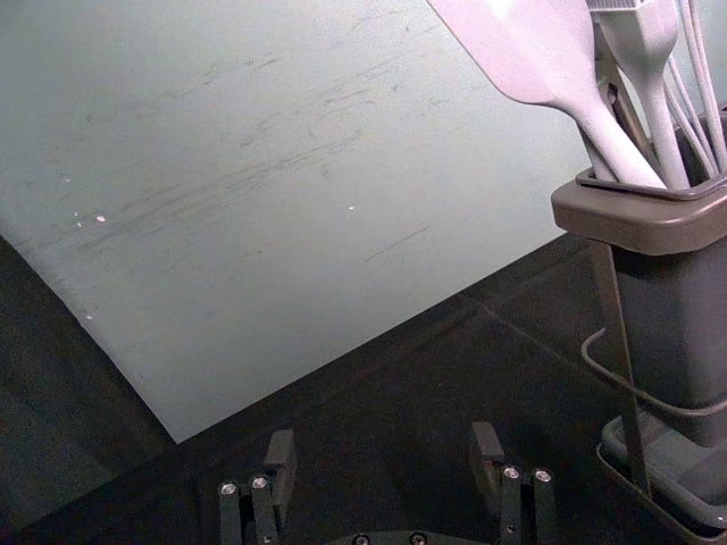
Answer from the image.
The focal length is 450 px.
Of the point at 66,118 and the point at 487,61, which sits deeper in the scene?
the point at 66,118

